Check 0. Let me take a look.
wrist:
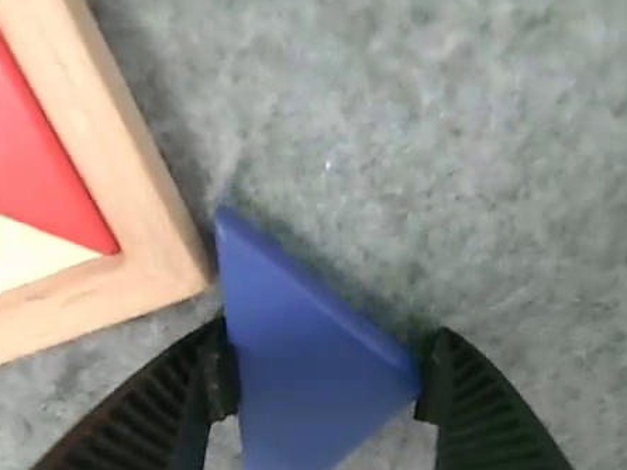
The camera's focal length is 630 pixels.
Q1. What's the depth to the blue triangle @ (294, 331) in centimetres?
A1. 10.8 centimeters.

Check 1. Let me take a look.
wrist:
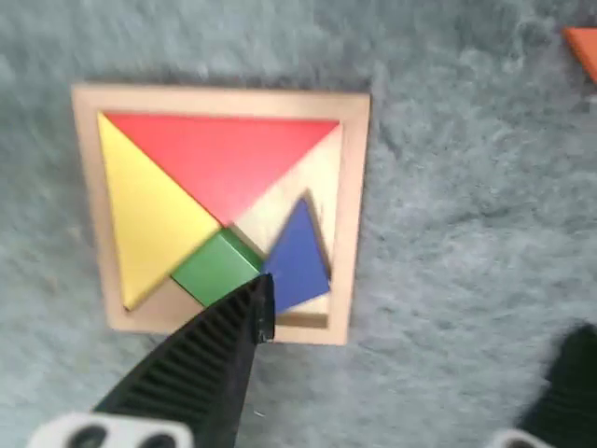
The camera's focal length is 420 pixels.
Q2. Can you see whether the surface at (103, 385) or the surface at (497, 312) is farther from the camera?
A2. The surface at (103, 385).

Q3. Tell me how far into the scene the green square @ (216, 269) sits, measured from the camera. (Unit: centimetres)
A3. 19.5 centimeters.

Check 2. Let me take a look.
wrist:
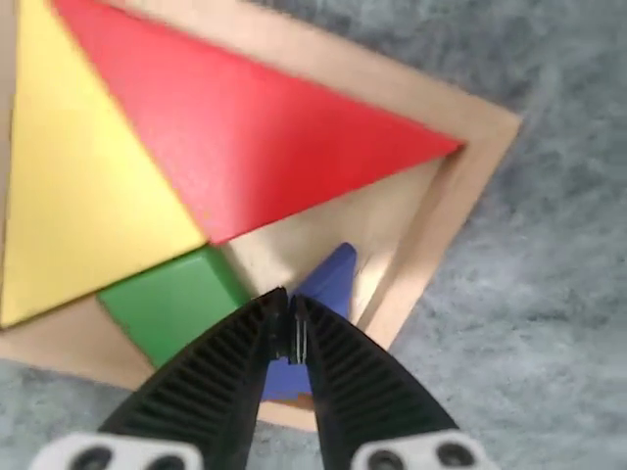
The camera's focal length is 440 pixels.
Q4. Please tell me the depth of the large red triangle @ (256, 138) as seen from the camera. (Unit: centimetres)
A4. 10.4 centimeters.

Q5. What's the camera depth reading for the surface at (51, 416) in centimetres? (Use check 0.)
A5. 12.7 centimeters.

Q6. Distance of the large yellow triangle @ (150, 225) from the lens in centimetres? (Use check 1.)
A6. 19.0 centimeters.

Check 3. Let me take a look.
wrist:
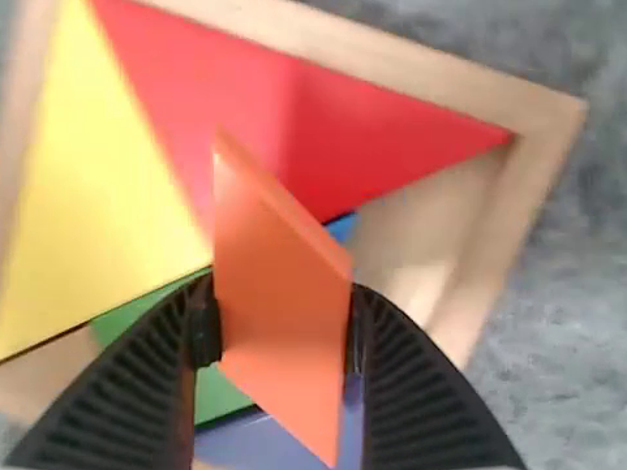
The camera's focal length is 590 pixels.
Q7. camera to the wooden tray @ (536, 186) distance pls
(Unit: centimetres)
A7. 12.1 centimeters.

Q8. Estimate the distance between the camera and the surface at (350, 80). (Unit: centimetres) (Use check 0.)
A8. 10.1 centimeters.

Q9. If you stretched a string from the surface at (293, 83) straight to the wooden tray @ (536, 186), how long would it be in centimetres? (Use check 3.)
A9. 5.5 centimeters.

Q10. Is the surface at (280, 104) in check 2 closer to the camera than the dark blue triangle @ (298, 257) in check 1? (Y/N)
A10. Y.

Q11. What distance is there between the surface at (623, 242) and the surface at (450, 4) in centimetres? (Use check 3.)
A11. 6.4 centimeters.

